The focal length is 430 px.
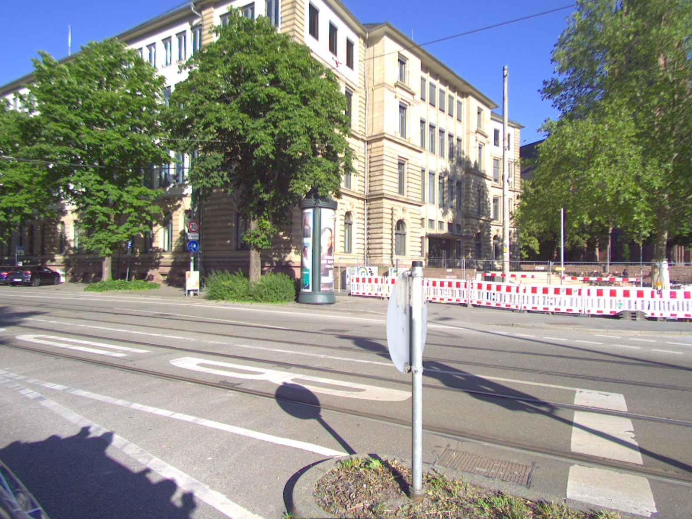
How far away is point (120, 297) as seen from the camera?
2313 centimetres

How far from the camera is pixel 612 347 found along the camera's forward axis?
8.73 m

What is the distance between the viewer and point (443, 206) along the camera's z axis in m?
41.3

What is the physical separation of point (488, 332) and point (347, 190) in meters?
21.7

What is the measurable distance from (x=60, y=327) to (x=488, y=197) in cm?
4408

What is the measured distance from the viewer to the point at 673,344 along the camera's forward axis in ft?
30.4

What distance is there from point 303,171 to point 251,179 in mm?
2717

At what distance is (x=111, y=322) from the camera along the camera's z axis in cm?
1184

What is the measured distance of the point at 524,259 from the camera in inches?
2973

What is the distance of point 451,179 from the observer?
139 feet

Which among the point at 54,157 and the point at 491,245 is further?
the point at 491,245

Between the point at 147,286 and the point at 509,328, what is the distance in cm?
2304

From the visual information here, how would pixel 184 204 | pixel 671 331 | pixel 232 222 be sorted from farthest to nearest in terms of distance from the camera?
pixel 184 204, pixel 232 222, pixel 671 331

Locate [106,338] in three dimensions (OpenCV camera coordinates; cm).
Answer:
(-506, 162, 908)

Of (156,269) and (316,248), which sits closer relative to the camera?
(316,248)

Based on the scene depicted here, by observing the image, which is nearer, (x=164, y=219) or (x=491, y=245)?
(x=164, y=219)

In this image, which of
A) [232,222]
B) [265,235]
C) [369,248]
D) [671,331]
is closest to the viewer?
[671,331]

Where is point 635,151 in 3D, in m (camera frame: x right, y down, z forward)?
(16.27, -5.92, 24.40)

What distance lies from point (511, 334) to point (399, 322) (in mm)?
3396

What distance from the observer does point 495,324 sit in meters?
12.7

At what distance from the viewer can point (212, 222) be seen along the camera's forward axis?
94.8ft

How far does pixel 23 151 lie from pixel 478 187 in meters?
39.2

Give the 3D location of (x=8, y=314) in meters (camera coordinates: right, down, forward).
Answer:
(-10.69, 1.70, 13.57)
